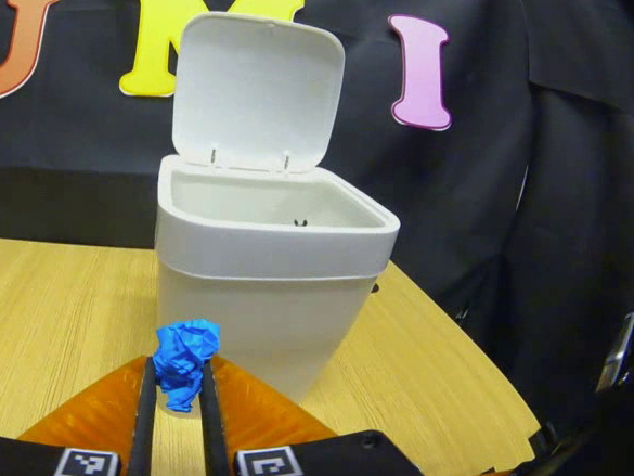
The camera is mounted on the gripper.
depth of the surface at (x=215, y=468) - 2.6 inches
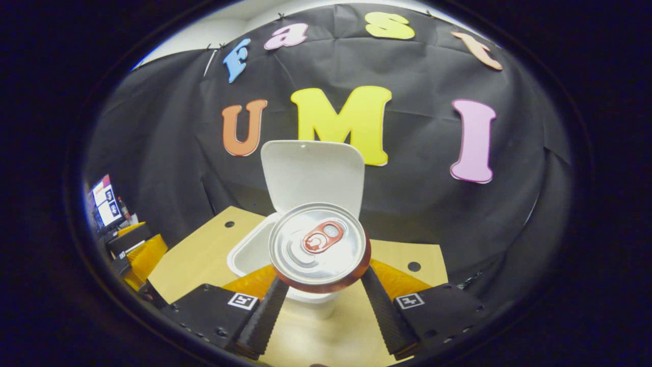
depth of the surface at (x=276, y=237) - 4.0 inches
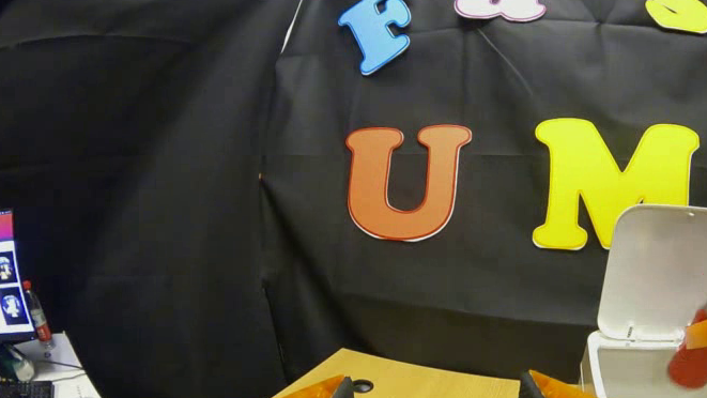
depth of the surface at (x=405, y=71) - 34.1 inches
